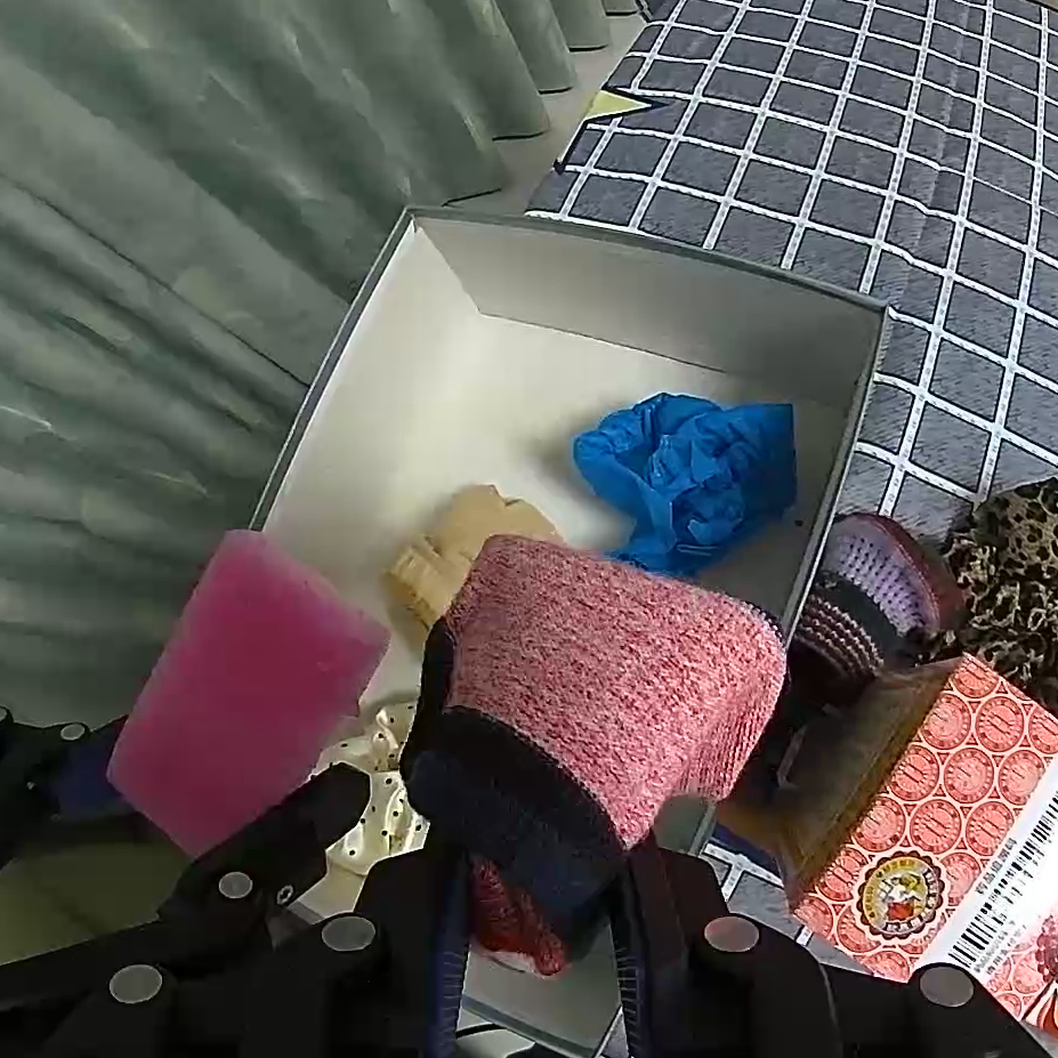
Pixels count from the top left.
**Question:** Which way, left or right, should you tell someone standing behind the camera and facing the same way to turn so the blue fuzzy cloth located at (x=696, y=474) is straight ahead?
**Answer:** right

**Question:** Would the test x > width / 2 evaluate to true for the blue fuzzy cloth located at (x=696, y=474)?
**Answer:** yes

